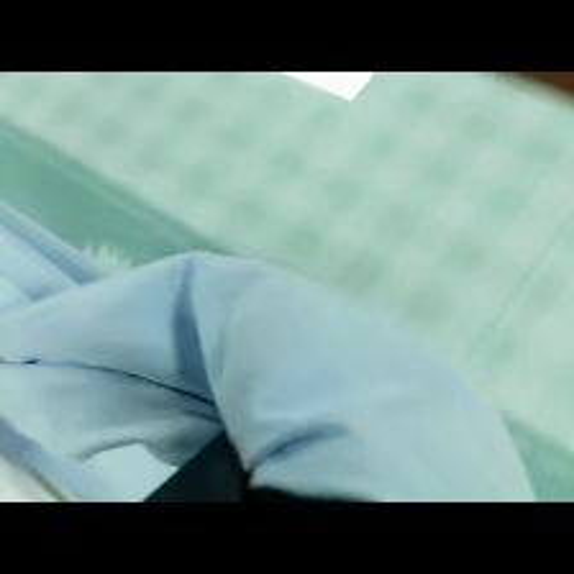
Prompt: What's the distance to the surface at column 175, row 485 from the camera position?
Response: Looks like 13.7 cm.

